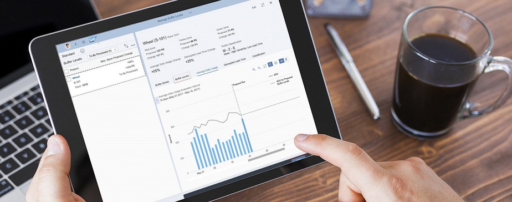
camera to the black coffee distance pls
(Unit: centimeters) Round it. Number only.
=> 68
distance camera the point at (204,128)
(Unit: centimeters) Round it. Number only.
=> 63
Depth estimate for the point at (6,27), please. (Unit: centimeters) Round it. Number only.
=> 72
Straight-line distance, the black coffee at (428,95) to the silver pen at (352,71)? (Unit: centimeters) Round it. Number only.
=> 11
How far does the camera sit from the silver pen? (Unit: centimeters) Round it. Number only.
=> 77
